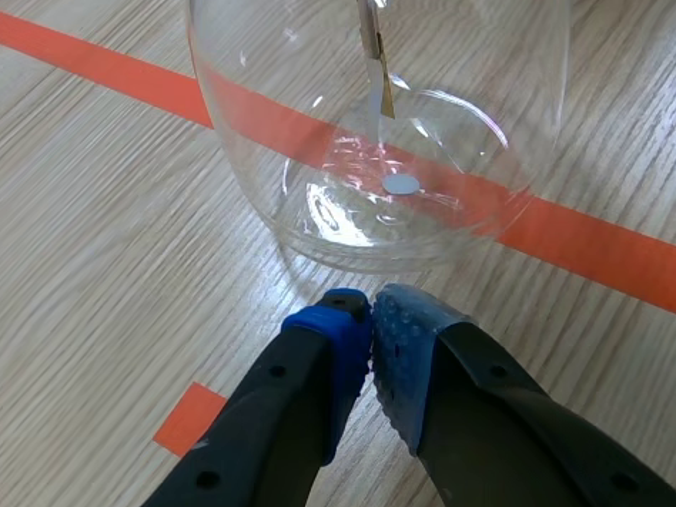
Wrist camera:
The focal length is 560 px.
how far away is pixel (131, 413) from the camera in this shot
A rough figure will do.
16cm
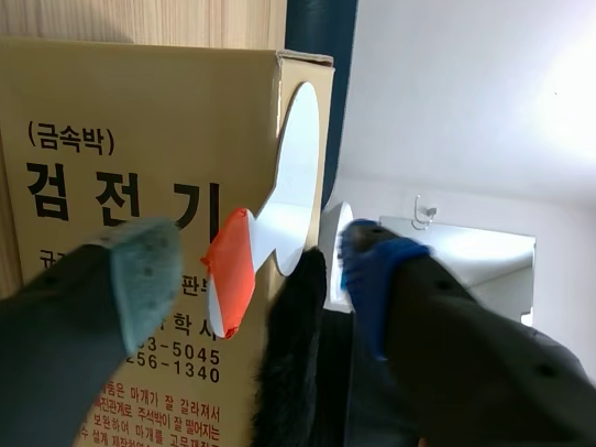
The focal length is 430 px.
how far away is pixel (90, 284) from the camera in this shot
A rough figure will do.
9cm
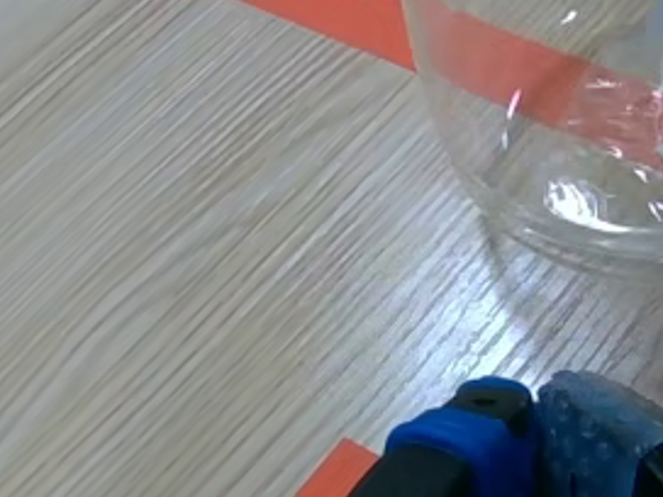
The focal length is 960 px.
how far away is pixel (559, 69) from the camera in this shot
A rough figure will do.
22cm
